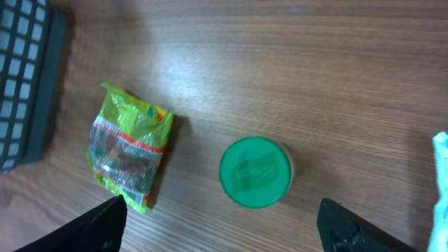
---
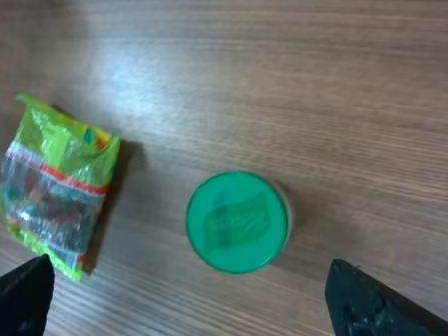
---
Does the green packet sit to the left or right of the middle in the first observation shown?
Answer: left
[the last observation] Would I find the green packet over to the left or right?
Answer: left
